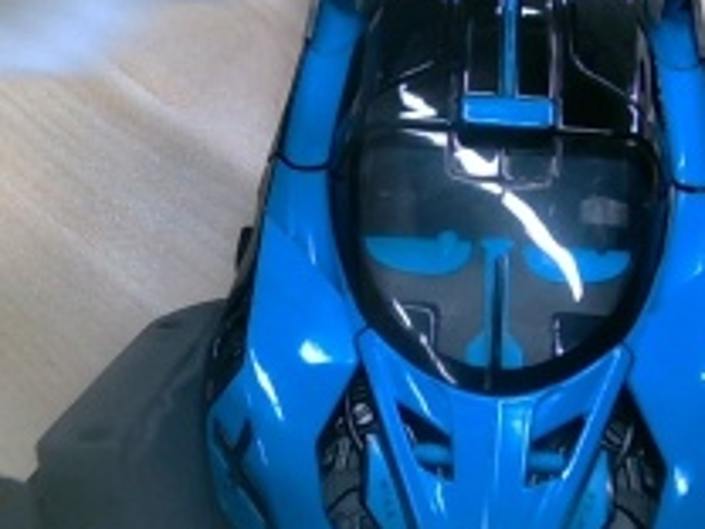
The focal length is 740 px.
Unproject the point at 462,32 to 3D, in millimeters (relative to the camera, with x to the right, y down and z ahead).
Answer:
(13, -27, 86)

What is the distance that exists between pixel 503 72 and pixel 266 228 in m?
0.032

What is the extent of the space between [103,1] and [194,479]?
0.395 ft

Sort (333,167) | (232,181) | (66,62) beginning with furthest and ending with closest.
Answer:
(66,62) > (232,181) > (333,167)

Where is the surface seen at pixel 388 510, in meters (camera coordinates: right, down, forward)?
(0.004, 0.024, 0.070)

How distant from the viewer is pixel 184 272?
123mm

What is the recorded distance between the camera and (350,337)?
0.253 feet

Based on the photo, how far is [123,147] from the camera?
0.457ft

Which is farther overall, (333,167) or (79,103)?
(79,103)

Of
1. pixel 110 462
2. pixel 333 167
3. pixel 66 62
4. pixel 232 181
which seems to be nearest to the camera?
pixel 110 462

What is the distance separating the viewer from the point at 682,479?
6.6 centimetres

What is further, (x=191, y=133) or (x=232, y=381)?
(x=191, y=133)

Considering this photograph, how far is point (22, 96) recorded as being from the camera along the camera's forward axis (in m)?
0.149

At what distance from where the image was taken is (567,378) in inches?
2.85

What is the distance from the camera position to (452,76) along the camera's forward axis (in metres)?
0.084

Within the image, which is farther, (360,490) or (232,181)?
(232,181)

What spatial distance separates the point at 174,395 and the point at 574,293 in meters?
0.042

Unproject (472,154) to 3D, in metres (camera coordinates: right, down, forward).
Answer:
(0.013, -0.012, 0.081)

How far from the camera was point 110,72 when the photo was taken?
15.1cm

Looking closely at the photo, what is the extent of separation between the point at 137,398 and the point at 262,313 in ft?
0.050

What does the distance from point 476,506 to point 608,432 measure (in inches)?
0.60

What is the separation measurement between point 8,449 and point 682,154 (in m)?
0.099

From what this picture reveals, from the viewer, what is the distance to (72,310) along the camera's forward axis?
121 mm
